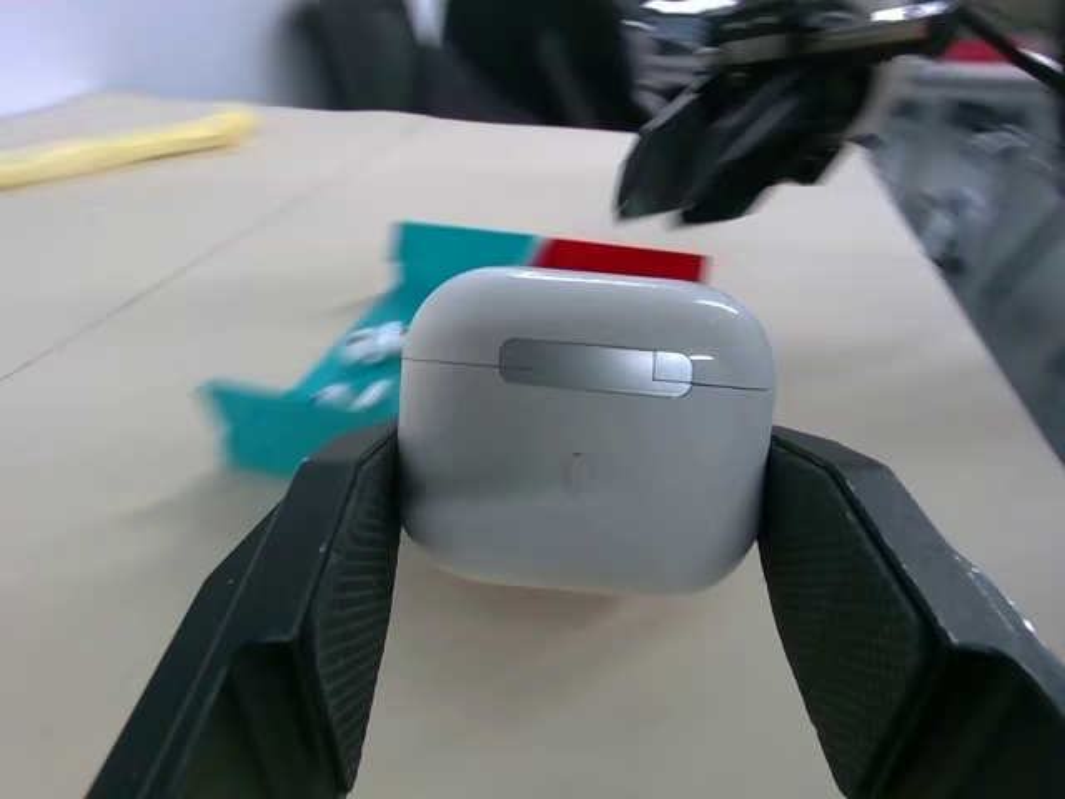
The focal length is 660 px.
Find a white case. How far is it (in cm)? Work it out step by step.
Location: (586, 415)
Opposite edges: (400, 416), (768, 447)
Size in the image = sqrt((768 - 400)^2 + (447 - 416)^2) = 369 px
Actual size: about 5.2 cm
Distance = focal length * actual size / size in the image = 660 * 5.2 / 369 = 9.3 cm
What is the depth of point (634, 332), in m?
0.09
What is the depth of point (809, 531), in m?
0.08
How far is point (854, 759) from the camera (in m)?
0.07
